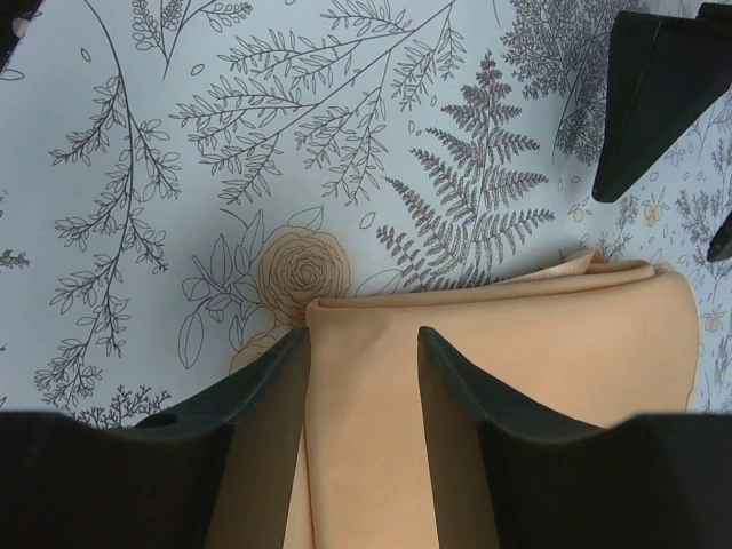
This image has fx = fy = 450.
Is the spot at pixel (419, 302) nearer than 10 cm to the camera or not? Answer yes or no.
No.
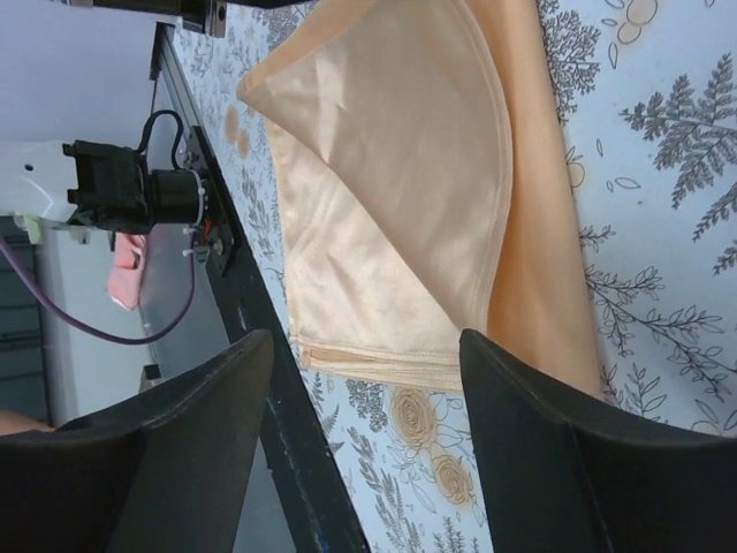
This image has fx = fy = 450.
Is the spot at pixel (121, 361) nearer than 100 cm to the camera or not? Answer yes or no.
No.
